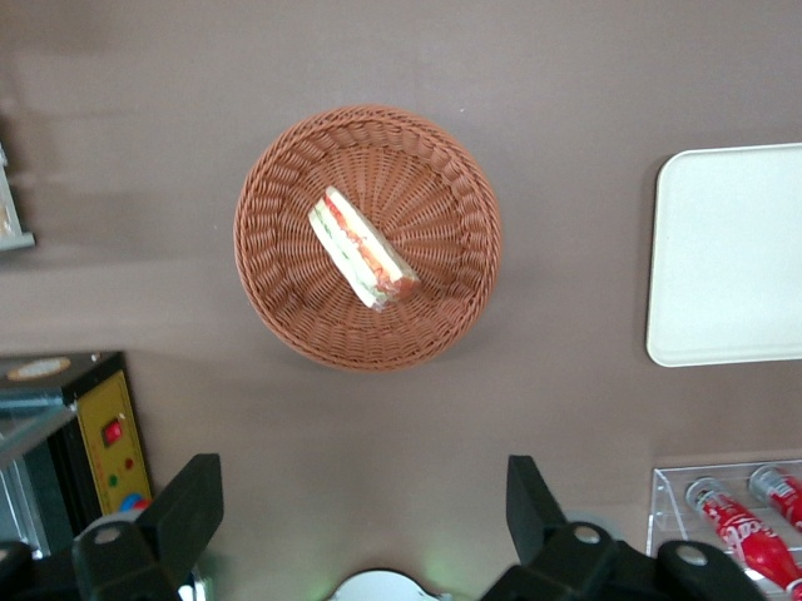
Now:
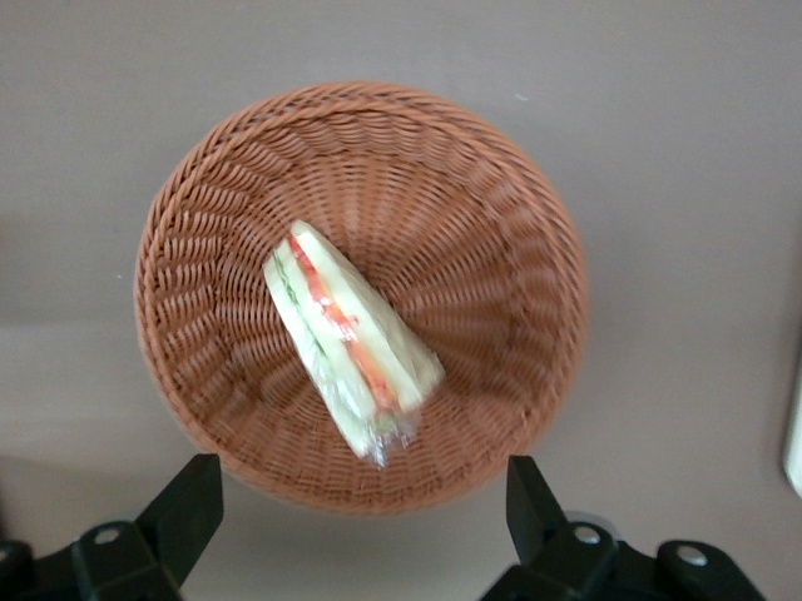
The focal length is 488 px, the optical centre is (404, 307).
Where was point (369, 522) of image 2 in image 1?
[374, 390]
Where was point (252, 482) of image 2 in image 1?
[302, 350]
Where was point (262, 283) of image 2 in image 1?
[307, 226]
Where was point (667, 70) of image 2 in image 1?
[548, 93]
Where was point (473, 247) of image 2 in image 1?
[435, 201]
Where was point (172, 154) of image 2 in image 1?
[251, 148]
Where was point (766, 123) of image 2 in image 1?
[609, 123]
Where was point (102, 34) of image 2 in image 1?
[212, 78]
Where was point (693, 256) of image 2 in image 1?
[573, 206]
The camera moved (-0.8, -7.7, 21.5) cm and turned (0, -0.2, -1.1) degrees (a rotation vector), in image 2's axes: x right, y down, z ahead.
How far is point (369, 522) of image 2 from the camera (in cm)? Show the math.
Match in image 1: (374, 390)
Lens distortion: small
Without the rotation = (374, 390) rotated by (0, 0.2, 1.1) degrees = (374, 389)
Disparity in y = 389 - 522 = -133 px
Pixels from centre = 389 - 307 = 82 px
Depth = (focal length × move down - pixels from centre × move ahead) / disparity = (488 × (-7.7) - 82 × 21.5) / (-133) = (-3757.6 - 1763) / (-133) = -5520.6 / (-133) = 41.5 cm
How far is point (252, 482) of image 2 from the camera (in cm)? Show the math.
Match in image 1: (302, 350)
Lens distortion: small
Without the rotation = (302, 350) rotated by (0, 0.2, 1.1) degrees = (303, 348)
Disparity in y = 348 - 482 = -134 px
Pixels from centre = 348 - 307 = 41 px
Depth = (focal length × move down - pixels from centre × move ahead) / disparity = (488 × (-7.7) - 41 × 21.5) / (-134) = (-3757.6 - 881.5) / (-134) = -4639.1 / (-134) = 34.6 cm
